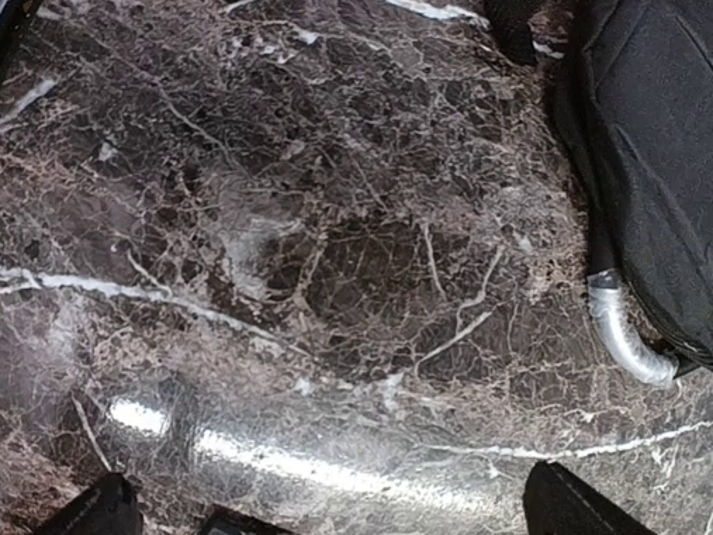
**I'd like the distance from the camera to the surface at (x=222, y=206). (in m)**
0.203

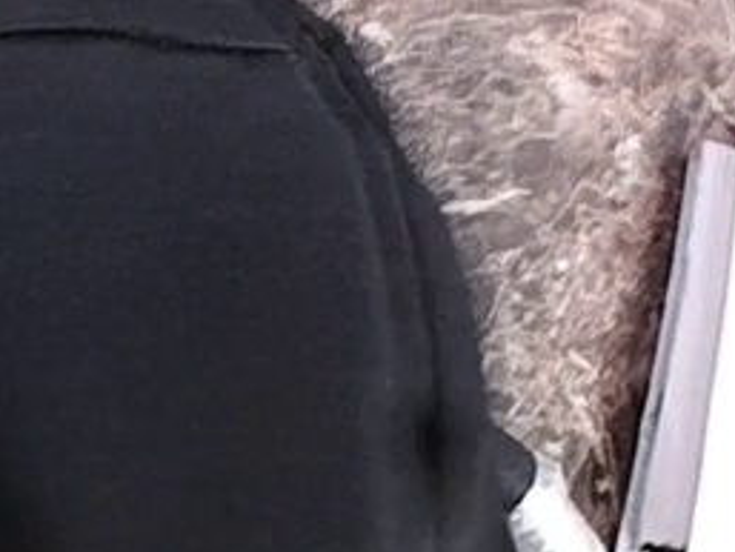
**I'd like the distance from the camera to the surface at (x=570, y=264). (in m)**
0.323

